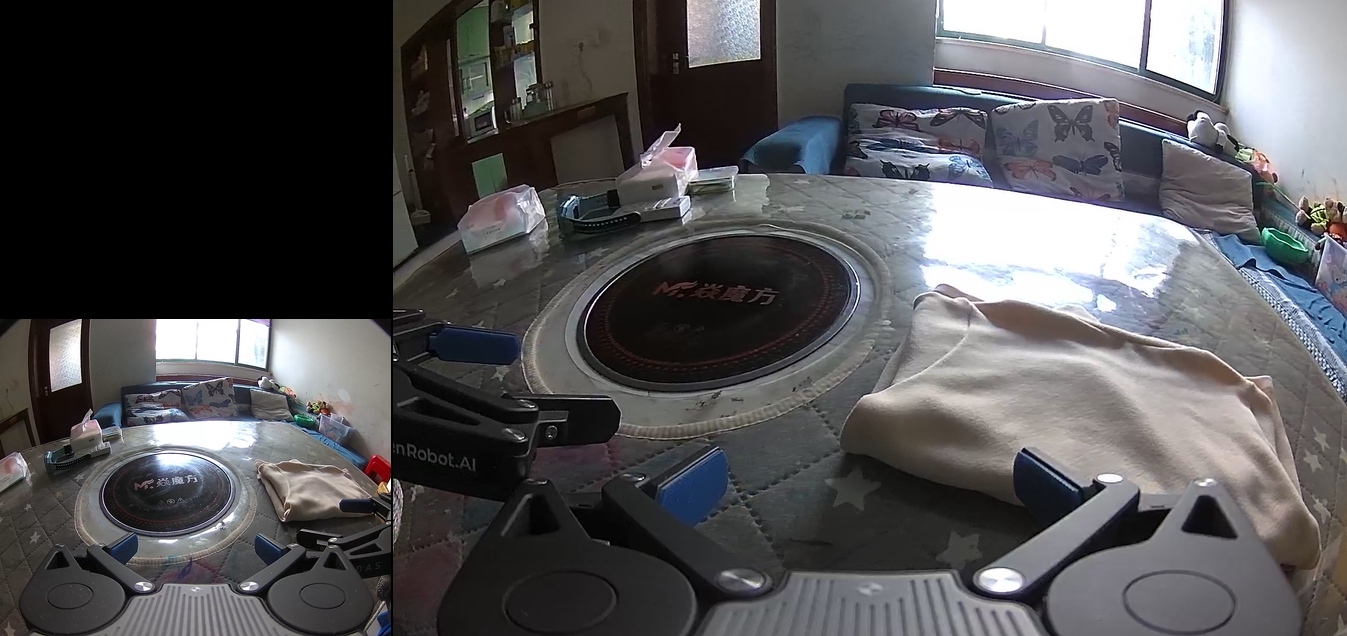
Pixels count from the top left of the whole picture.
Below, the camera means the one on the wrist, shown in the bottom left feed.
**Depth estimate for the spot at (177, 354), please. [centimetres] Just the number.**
215.9

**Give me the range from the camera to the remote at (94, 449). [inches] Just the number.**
14.8

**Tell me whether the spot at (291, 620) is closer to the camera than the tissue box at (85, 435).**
yes

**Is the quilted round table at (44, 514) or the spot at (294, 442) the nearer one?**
quilted round table at (44, 514)

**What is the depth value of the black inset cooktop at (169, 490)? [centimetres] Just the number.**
30.1

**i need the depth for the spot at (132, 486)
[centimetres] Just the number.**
30.4

